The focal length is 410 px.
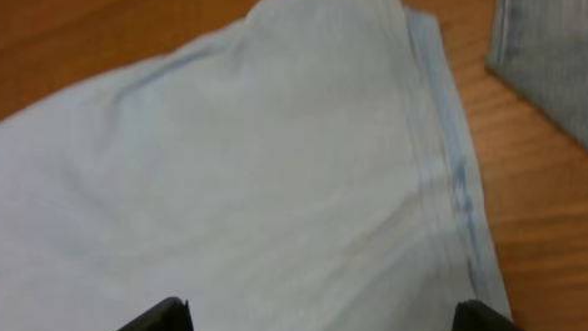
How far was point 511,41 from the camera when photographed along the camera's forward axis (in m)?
0.22

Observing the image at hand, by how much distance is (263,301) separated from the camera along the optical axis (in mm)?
257

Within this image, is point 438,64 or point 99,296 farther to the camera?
point 99,296

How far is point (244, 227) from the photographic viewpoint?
0.27m

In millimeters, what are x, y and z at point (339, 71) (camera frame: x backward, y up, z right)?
(-258, 59, 30)

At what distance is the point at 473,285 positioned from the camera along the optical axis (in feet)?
0.71

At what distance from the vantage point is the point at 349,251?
242mm

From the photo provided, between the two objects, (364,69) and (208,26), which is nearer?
(364,69)

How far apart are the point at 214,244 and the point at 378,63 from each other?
0.520 feet

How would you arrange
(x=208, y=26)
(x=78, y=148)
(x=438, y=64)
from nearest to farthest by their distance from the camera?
(x=438, y=64)
(x=208, y=26)
(x=78, y=148)

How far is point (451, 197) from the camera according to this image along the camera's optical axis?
0.740ft

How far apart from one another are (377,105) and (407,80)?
2.3 cm

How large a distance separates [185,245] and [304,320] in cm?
9.6

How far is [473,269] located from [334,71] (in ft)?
0.47

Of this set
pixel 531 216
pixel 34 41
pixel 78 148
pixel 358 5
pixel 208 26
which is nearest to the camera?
pixel 531 216

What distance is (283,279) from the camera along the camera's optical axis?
0.835ft

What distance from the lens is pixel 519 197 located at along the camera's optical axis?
0.699 feet

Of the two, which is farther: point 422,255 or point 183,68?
point 183,68

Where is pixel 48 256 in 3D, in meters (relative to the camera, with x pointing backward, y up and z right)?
(-0.322, -0.071, -0.189)

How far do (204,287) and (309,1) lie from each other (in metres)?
0.20

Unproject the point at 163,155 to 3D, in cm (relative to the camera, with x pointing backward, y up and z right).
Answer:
(-29.7, 0.7, -9.3)

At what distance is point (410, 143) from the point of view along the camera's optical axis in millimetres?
237

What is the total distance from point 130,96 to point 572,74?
288 millimetres
